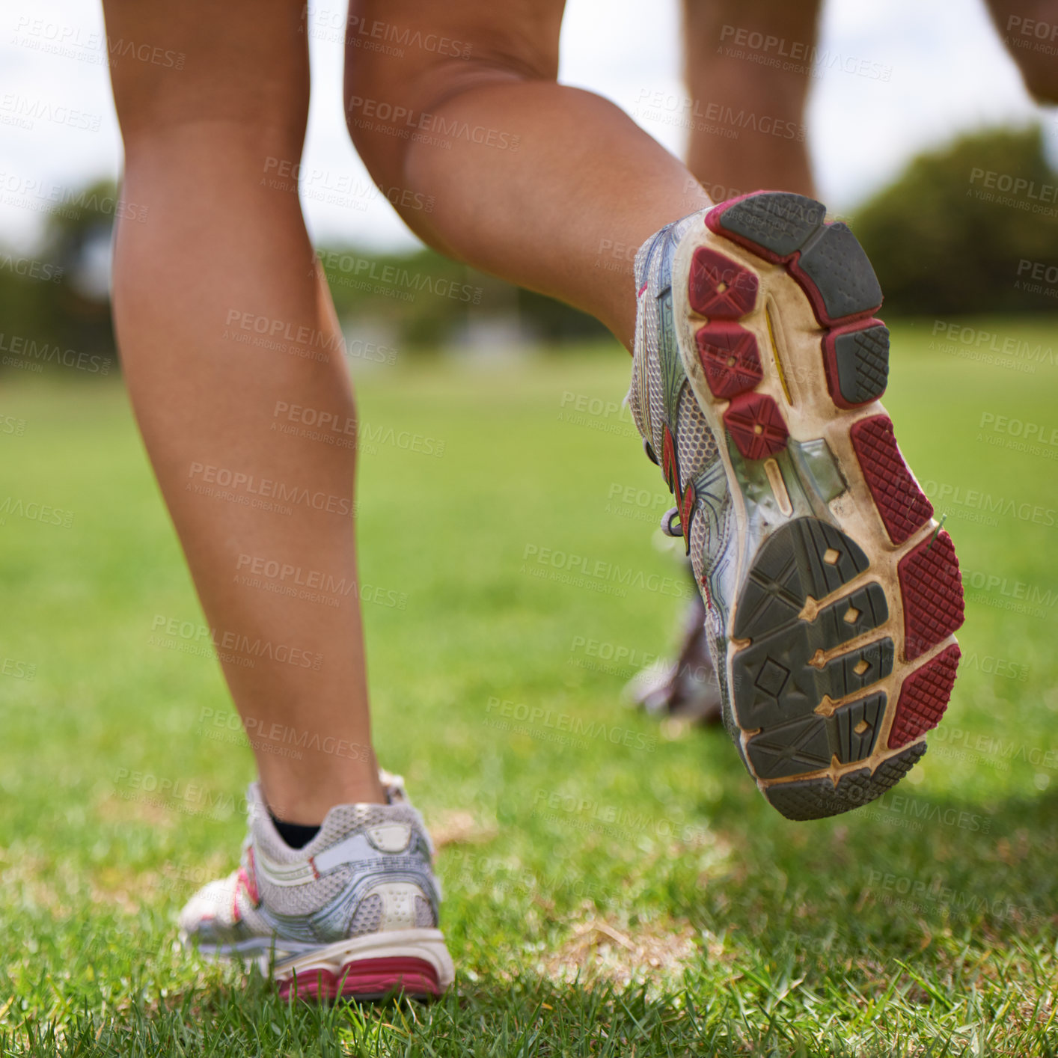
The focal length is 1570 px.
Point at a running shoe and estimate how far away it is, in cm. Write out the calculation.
Pixel: (794, 496)
Edges: (730, 200), (866, 801)
Apparent size = sqrt((866 - 730)^2 + (801 - 200)^2) = 616 px
Physical size: about 26.0 cm
Distance = focal length * physical size / apparent size = 1570 * 26.0 / 616 = 66.3 cm
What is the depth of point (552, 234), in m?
0.709
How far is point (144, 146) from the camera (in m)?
0.786
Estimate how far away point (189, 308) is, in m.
0.770
